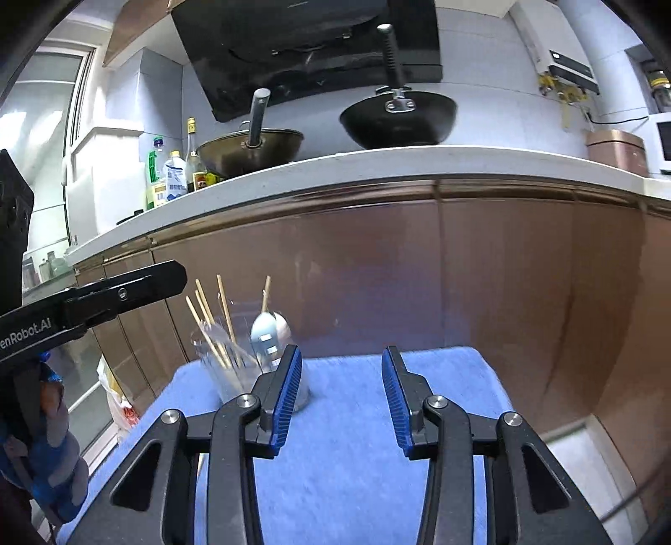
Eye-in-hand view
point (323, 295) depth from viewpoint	42.6 centimeters
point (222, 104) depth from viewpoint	74.9 centimeters
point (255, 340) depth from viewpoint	28.4 centimeters
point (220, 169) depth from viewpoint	62.4 centimeters
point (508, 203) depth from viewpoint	33.7 centimeters
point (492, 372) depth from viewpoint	34.0 centimeters
